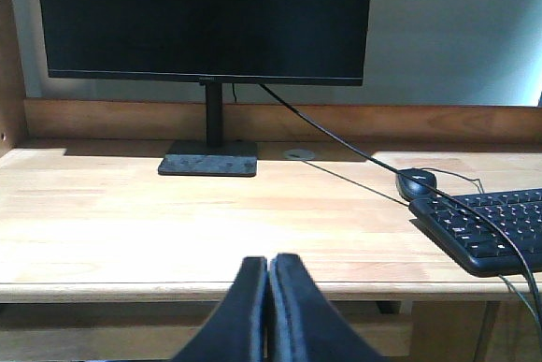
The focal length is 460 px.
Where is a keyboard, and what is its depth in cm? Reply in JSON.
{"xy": [508, 226], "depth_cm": 60.5}
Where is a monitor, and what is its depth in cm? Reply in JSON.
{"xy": [206, 20], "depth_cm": 77.1}
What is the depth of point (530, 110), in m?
1.022
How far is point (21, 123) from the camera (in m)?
0.943
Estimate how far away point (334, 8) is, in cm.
76.9
